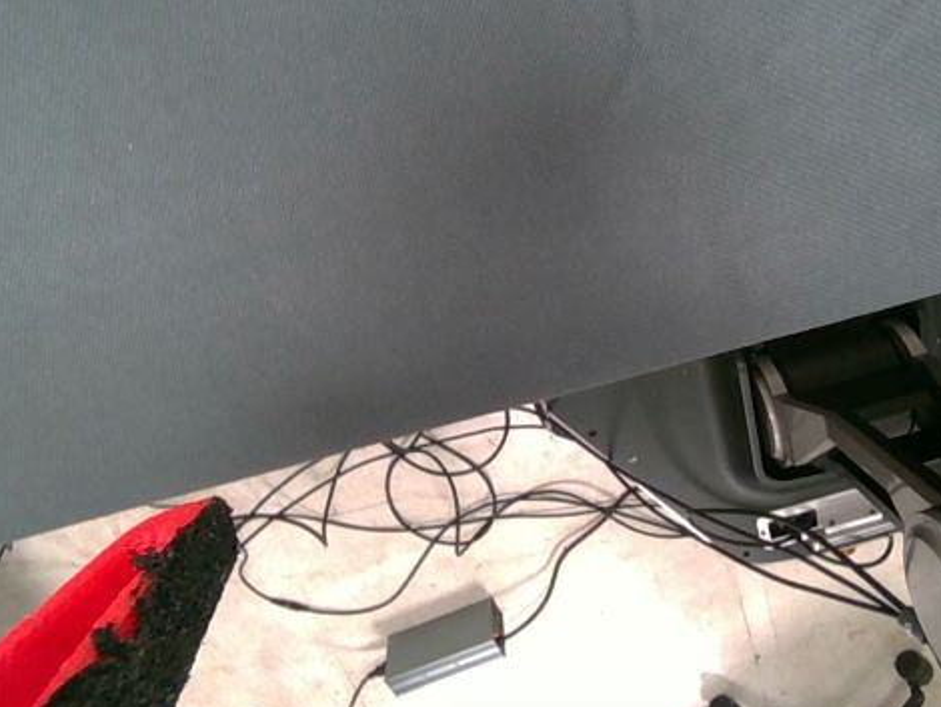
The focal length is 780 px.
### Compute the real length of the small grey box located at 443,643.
0.7 ft.

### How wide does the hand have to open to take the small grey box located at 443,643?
0.3 ft.

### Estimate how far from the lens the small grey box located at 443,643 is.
4.1 ft.

